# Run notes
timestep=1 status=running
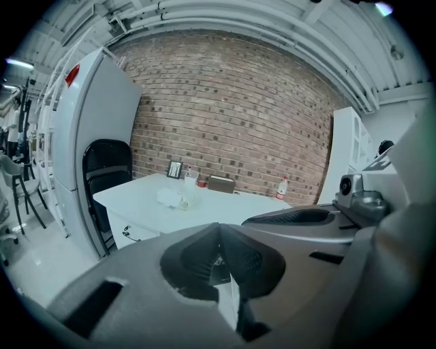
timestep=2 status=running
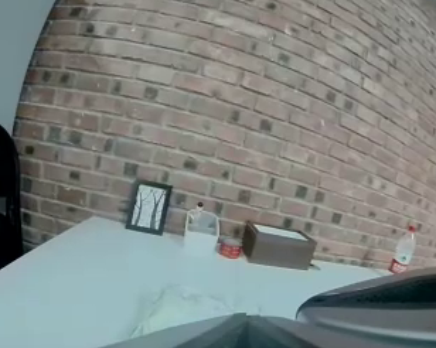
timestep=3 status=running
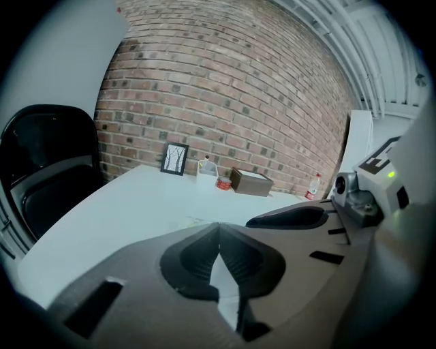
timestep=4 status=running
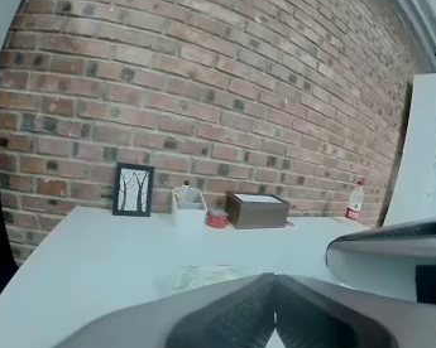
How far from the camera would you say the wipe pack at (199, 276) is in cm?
25.7 cm
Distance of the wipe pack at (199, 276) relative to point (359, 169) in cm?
109.0 cm
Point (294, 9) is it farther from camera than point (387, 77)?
no
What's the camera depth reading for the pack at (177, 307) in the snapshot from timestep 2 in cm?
22.4 cm
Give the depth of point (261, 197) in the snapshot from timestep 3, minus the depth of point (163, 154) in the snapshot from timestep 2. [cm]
-14.1 cm
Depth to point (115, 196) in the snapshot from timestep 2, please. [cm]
64.0 cm
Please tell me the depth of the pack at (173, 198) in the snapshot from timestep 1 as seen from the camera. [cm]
40.4 cm
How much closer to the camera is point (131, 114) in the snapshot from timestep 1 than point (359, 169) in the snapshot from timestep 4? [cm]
26.8 cm
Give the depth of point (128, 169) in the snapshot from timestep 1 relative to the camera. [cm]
75.0 cm
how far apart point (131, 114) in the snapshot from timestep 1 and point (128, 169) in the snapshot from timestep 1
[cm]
48.4 cm
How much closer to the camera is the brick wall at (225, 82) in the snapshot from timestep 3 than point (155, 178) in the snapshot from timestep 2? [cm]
23.6 cm
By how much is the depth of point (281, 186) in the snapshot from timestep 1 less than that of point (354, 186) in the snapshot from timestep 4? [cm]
17.2 cm
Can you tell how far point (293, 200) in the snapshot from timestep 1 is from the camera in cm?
94.9 cm
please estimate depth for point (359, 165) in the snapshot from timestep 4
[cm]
91.1 cm
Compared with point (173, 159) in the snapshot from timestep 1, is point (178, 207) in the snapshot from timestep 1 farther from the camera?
no
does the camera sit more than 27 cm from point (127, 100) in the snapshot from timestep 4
yes
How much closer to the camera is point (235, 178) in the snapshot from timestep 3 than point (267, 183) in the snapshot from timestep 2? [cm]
17.4 cm
